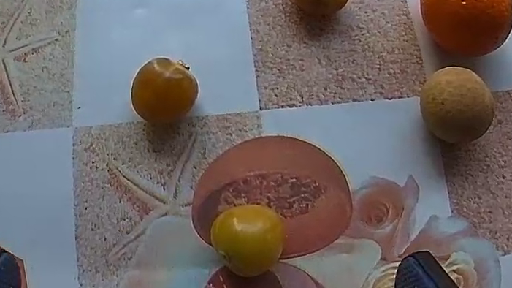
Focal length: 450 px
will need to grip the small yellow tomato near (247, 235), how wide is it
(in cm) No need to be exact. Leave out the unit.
2

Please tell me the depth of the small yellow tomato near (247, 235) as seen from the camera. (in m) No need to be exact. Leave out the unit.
0.13

